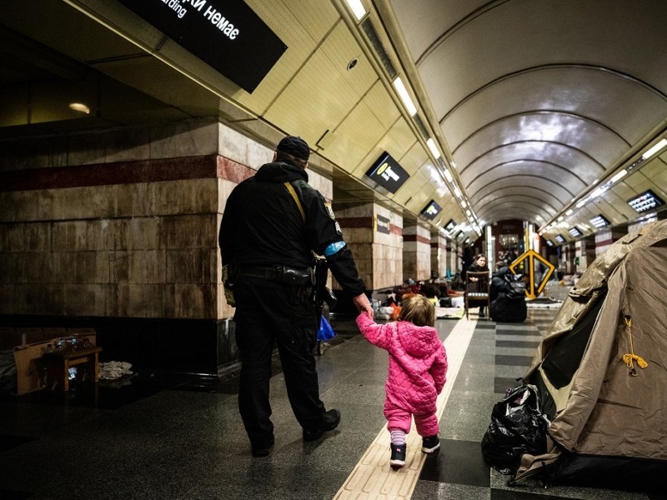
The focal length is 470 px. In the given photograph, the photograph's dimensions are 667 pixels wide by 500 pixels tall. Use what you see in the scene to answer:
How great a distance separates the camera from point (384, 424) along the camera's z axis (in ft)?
11.0

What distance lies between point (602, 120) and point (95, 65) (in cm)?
1025

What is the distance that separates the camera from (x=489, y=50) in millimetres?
6918

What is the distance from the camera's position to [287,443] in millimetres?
2982

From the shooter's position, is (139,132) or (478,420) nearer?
(478,420)

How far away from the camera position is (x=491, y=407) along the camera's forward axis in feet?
12.3

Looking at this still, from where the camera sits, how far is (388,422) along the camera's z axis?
271 centimetres

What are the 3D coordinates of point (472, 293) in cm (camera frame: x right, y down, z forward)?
(308, 97, 1040)

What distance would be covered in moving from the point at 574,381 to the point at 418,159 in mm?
8443

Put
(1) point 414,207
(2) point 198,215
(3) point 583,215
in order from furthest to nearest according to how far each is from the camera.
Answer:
(3) point 583,215
(1) point 414,207
(2) point 198,215

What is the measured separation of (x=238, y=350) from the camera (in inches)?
205

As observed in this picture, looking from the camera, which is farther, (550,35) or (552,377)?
(550,35)

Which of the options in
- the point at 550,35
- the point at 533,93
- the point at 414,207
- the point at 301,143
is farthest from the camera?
the point at 414,207

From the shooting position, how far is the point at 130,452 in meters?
2.88

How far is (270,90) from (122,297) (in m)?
2.79

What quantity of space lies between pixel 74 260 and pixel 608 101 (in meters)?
9.59

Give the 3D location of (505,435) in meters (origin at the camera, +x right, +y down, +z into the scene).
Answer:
(0.95, 1.03, 2.59)

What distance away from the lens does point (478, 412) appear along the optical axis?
362 cm

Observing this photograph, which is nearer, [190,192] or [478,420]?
[478,420]

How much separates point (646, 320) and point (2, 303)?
6474mm

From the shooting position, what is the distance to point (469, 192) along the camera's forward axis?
1998cm

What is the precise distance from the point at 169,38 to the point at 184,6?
11.2 inches

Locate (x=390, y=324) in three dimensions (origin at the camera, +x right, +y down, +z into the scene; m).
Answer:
(0.34, 0.44, 2.79)
